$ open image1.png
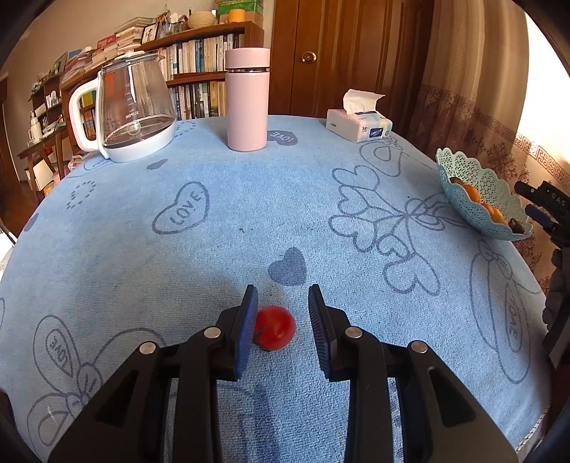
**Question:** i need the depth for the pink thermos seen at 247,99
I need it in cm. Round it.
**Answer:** 26

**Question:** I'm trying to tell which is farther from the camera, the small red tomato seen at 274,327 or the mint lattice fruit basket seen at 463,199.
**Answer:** mint lattice fruit basket

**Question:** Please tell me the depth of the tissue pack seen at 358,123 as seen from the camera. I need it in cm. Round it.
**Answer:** 36

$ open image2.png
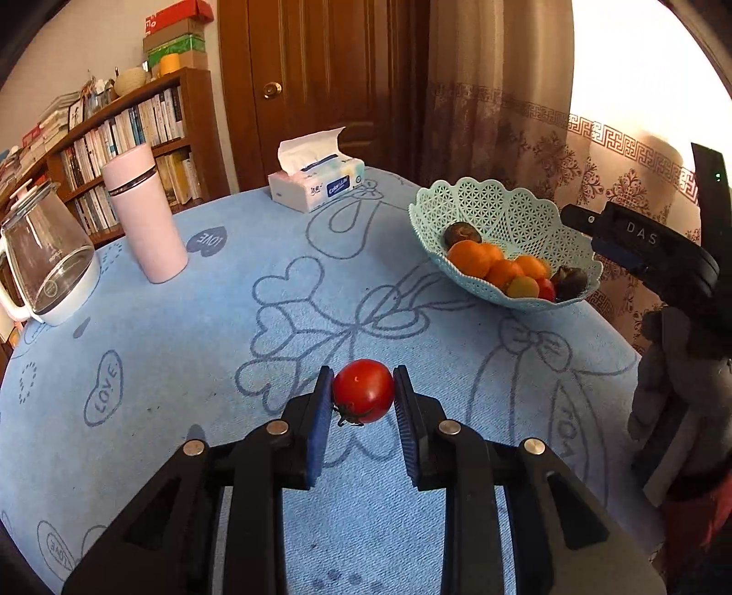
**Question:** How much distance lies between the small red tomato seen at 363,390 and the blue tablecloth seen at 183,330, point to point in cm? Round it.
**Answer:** 21

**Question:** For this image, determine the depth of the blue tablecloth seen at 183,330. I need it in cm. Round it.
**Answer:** 23

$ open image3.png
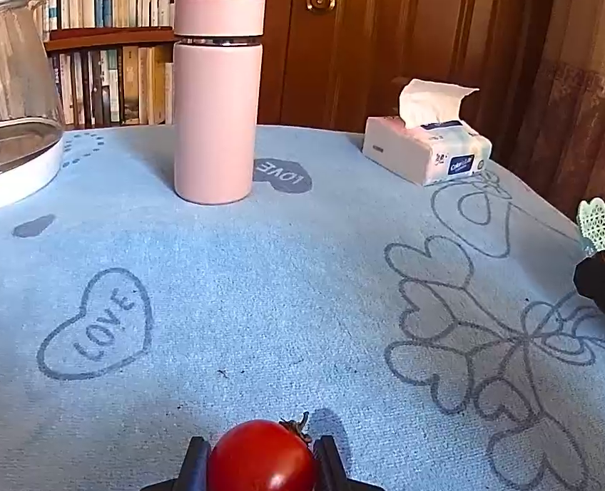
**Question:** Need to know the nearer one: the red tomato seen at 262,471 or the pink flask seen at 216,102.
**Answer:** red tomato

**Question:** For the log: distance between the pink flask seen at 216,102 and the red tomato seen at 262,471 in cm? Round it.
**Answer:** 26

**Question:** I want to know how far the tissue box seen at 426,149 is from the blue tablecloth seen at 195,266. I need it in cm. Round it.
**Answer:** 27

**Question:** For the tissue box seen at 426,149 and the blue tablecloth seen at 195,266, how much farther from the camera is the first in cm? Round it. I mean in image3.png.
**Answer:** 16

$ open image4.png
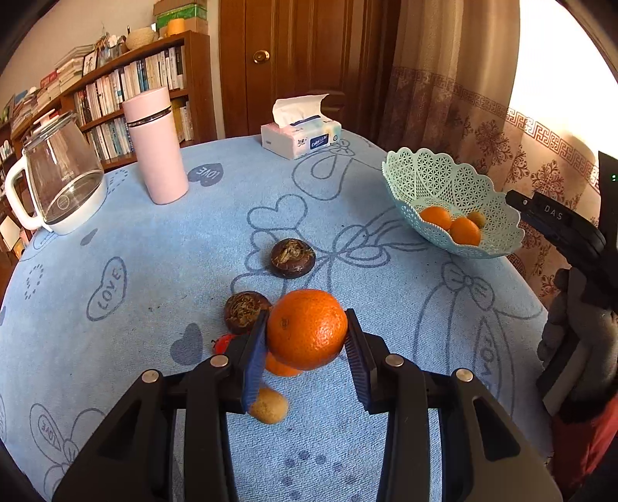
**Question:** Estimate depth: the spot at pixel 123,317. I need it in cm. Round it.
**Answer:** 17

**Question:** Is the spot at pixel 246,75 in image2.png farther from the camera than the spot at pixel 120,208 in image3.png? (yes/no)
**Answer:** yes

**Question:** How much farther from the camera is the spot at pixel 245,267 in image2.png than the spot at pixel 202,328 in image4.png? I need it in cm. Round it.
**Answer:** 11

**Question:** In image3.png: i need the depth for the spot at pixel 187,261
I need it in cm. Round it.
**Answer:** 26

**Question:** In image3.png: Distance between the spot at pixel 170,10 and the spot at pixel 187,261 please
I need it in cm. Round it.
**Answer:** 94

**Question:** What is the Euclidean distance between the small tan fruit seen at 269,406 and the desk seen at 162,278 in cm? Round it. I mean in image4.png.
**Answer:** 16

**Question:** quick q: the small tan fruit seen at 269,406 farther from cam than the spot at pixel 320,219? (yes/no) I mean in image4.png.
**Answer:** no

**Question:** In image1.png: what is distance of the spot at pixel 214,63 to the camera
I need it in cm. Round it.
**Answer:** 79

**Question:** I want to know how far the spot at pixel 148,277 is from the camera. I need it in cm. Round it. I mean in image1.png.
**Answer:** 15

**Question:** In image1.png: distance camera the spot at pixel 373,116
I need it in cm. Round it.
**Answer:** 39

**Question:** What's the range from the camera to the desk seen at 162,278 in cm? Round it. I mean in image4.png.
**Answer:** 21

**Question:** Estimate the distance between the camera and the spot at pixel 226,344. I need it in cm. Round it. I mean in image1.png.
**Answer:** 7

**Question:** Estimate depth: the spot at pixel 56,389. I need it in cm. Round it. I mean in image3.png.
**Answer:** 17

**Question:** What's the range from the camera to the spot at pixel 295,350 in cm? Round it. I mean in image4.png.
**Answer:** 9

